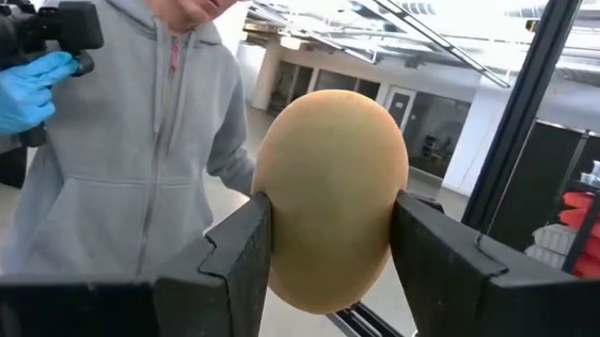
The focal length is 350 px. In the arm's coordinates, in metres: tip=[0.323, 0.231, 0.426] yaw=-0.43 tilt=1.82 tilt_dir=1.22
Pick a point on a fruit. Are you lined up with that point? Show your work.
Fruit: pixel (330, 198)
Spot straight below the gripper: (327, 204)
Offset right in the picture: about -0.002 m
Offset up in the picture: about -0.014 m
Picture right, in the arm's axes = (cos(yaw), sin(yaw)) = (cos(-0.43), sin(-0.43)) = (0.909, -0.417)
Picture up, in the arm's axes = (-sin(yaw), cos(yaw)) = (0.417, 0.909)
Move = offset right * picture right + offset up * picture up = -0.002 * (0.909, -0.417) + (-0.014) * (0.417, 0.909) = (-0.008, -0.012) m
New position = tip + move = (0.323, 0.231) + (-0.008, -0.012) = (0.315, 0.219) m
Distance to move = sqrt((-0.008)^2 + (-0.012)^2) = 0.014 m
Lined up (within 0.02 m)? 0.014 < 0.02, so yes
